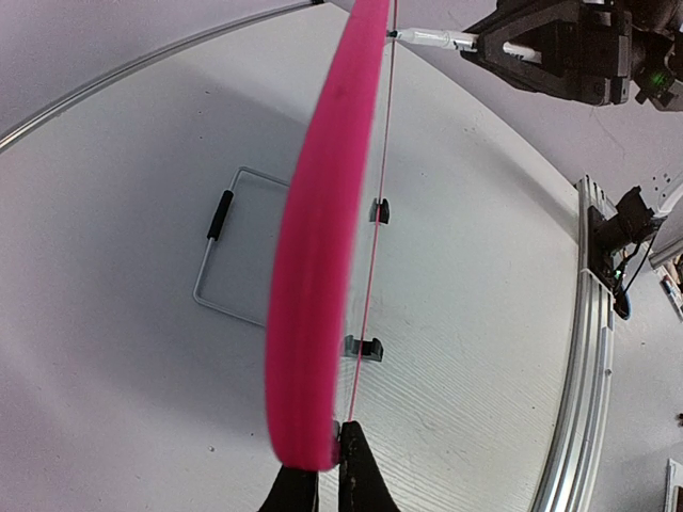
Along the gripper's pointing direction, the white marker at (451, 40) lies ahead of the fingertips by 5 inches.
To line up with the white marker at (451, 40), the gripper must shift right.
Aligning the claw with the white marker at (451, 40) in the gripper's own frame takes 2 inches right and 5 inches up.
